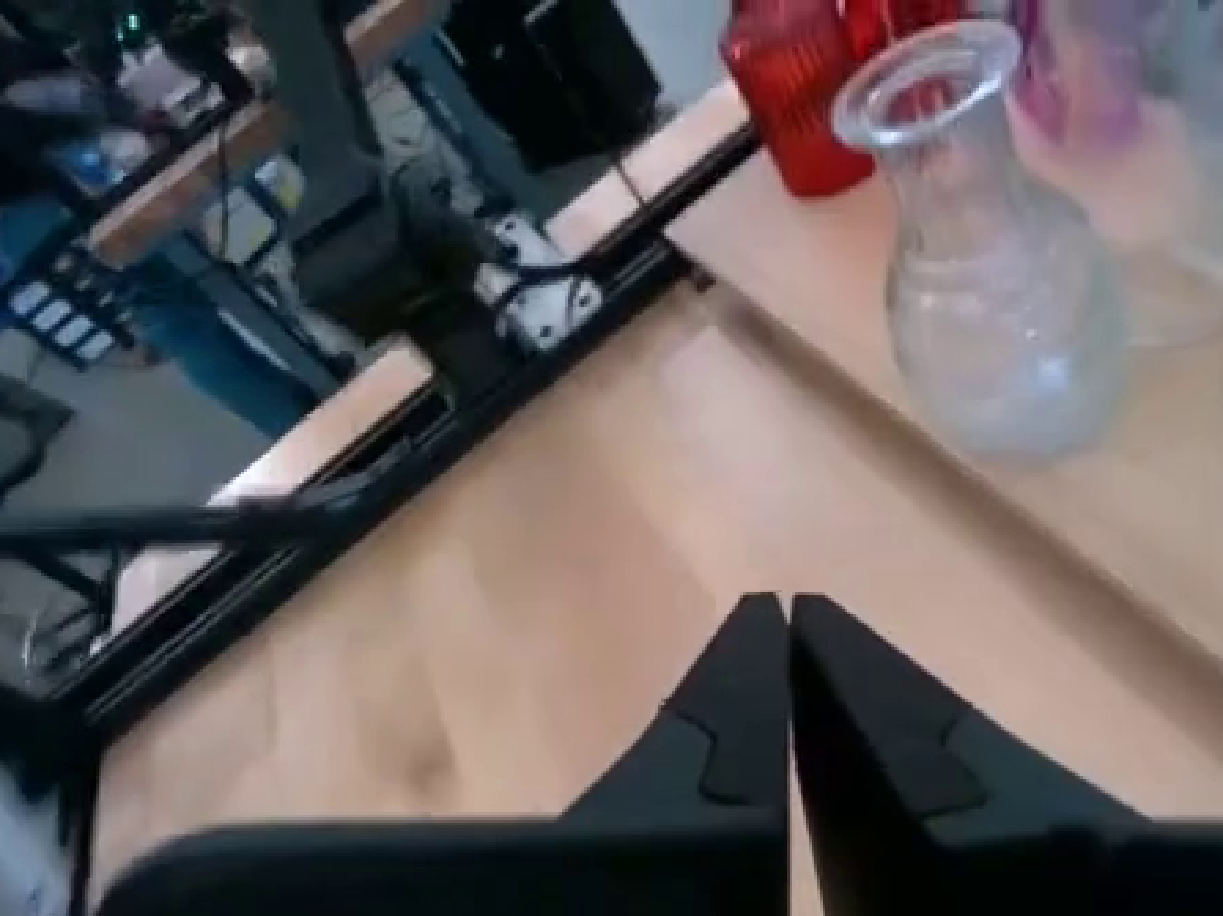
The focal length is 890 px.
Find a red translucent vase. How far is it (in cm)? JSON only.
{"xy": [788, 50], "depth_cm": 41.1}
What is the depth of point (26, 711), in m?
0.540
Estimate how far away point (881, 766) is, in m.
0.066
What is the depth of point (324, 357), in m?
1.897
